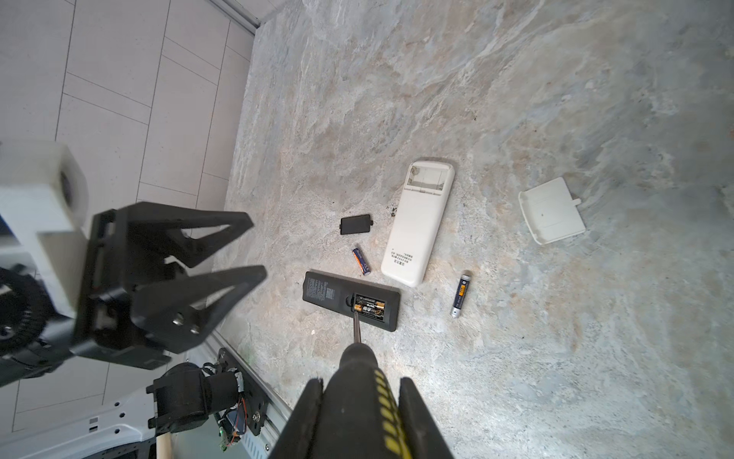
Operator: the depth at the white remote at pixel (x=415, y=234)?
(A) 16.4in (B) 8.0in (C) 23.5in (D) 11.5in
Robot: (D)
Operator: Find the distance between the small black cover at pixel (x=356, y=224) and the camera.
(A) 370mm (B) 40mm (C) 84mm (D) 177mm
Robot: (A)
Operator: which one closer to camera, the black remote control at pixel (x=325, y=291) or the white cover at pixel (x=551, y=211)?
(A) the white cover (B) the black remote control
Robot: (A)
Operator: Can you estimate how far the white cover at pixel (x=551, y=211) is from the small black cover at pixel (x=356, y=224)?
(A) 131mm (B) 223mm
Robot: (B)
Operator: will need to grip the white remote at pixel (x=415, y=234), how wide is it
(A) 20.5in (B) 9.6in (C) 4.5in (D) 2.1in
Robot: (D)
